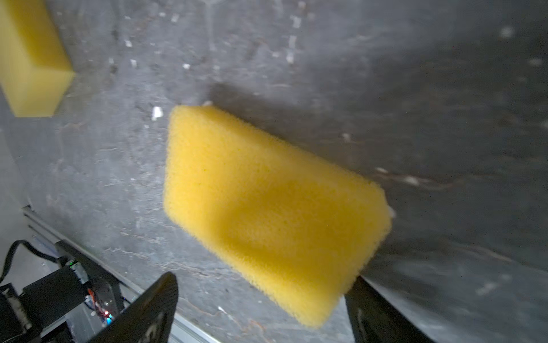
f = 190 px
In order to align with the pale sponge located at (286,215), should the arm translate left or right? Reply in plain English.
Easy: right.
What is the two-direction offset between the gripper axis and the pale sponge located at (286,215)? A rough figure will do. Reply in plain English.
You'd move 1 centimeter to the right and 3 centimeters up.
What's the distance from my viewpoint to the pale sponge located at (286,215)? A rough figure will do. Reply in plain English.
Maybe 8 centimeters.
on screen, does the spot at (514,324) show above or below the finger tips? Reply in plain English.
The spot at (514,324) appears below the finger tips in the image.
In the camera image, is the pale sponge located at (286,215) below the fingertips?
No.
